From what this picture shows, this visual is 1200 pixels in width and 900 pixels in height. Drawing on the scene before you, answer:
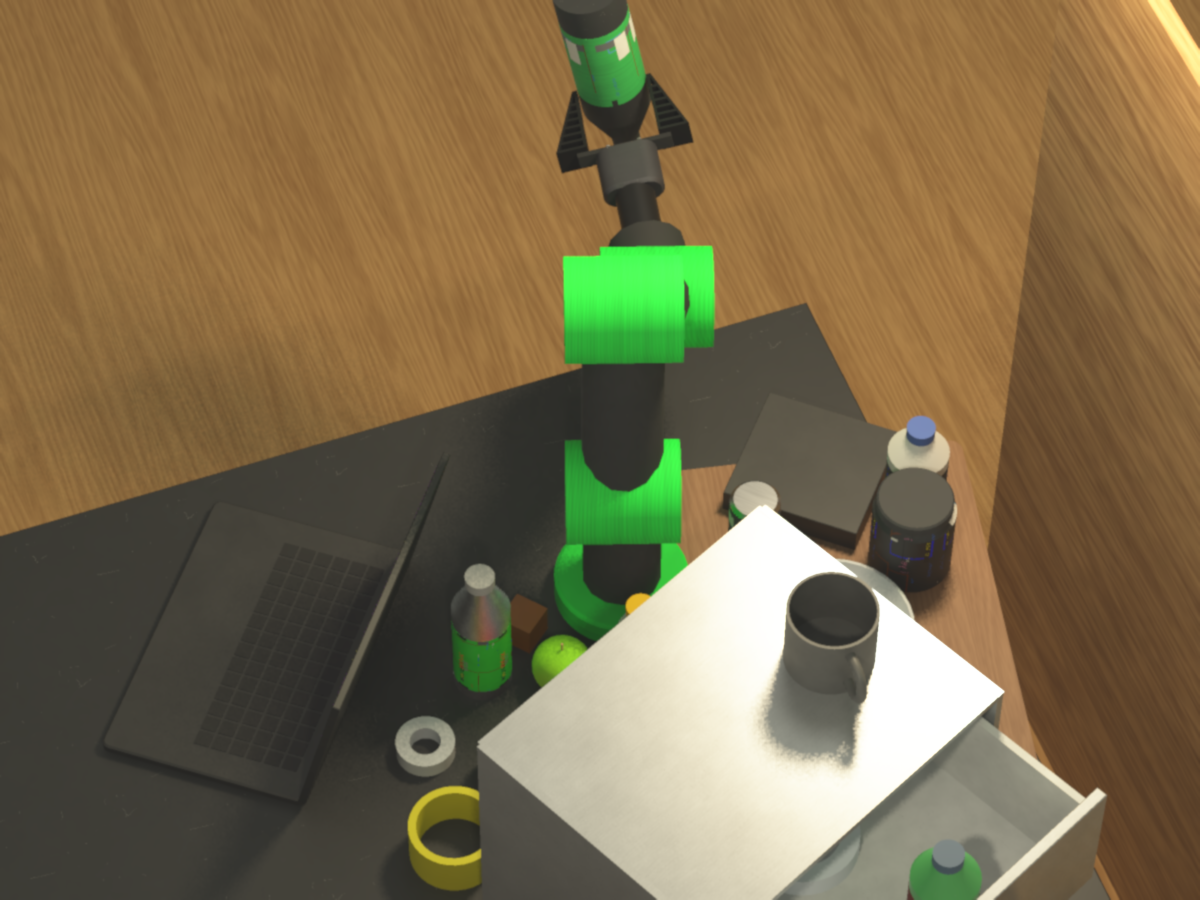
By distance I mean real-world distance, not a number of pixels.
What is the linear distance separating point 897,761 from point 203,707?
0.80 metres

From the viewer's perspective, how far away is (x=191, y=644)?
4.43 metres

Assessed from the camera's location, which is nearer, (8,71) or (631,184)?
(631,184)

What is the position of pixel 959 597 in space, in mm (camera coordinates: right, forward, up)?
(376, 4479, -154)

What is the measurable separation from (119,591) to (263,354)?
1.20 m

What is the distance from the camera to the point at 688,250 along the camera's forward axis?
4.42 meters

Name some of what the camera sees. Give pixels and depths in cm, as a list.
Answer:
- bottle (605,65): 455.6 cm
- box (815,467): 454.2 cm

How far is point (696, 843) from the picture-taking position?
154.23 inches

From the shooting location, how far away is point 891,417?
5594 mm

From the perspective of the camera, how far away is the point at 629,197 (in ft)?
14.77

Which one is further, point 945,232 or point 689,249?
point 945,232

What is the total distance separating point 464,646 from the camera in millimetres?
4332

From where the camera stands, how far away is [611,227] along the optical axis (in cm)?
578.5

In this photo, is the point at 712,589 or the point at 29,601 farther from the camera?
the point at 29,601

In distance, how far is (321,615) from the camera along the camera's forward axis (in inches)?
175.19

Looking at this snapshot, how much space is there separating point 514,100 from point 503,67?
2.48 inches

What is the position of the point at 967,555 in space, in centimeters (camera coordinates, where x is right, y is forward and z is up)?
(38.7, 451.2, -11.1)

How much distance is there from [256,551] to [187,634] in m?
0.12
